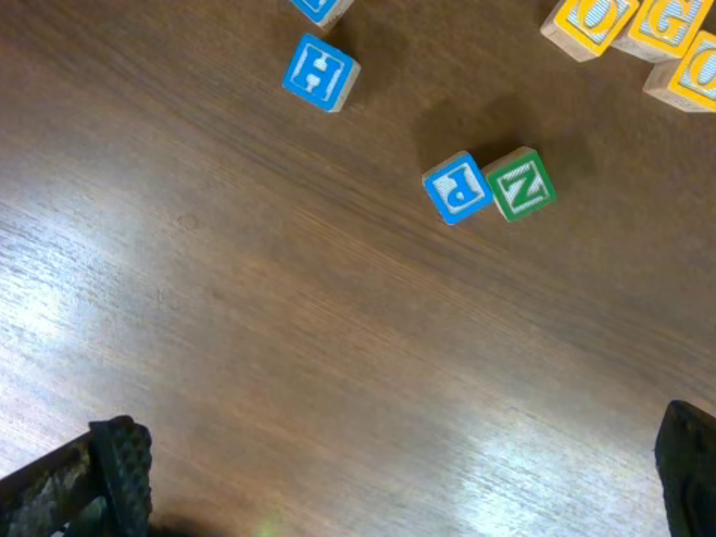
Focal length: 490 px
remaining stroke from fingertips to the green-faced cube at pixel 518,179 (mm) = 189
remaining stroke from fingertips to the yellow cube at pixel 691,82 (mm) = 190
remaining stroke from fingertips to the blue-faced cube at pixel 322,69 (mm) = 204
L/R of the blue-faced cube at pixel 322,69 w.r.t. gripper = left
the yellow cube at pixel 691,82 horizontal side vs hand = right
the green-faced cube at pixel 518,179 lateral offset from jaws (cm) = right by 7.1
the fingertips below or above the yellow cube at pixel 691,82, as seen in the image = below
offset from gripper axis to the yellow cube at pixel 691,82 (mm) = right by 154, up by 50
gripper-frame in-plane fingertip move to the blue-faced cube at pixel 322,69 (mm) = left by 34, up by 55
